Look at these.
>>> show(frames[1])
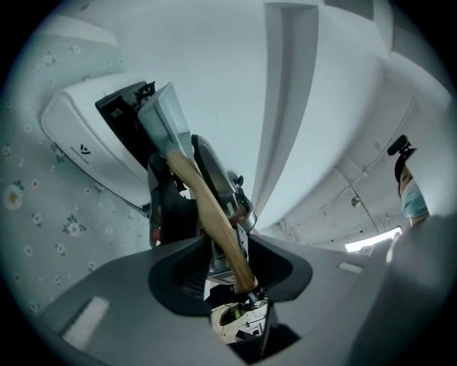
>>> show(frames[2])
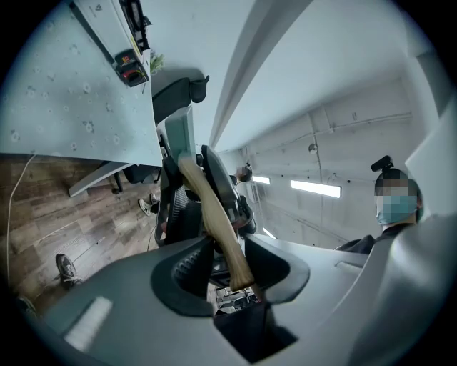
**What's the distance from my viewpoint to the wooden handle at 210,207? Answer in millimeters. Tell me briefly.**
About 97 millimeters from the camera.

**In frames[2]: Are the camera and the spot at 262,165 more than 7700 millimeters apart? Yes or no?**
no

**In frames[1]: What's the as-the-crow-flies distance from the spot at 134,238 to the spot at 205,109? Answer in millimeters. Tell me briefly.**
533 millimeters or so.

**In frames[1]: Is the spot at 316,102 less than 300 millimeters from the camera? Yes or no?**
no

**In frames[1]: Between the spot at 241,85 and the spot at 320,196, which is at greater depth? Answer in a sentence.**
The spot at 320,196 is further.

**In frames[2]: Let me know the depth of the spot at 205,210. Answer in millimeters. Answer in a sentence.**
I'd estimate 97 millimeters.

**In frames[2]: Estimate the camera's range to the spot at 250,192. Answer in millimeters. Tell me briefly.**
Estimated at 4740 millimeters.

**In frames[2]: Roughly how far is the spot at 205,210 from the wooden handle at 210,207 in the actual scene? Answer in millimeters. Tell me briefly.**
Just about 5 millimeters.

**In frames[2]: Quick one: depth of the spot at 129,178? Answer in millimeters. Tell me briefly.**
584 millimeters, roughly.

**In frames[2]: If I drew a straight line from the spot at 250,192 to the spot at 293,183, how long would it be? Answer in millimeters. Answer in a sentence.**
It's about 2539 millimeters.

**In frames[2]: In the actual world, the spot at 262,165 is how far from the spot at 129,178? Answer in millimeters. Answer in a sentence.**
The distance is about 3786 millimeters.

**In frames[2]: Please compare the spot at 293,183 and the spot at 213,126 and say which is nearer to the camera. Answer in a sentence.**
The spot at 213,126 is closer.

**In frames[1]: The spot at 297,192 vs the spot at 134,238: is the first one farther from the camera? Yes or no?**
yes

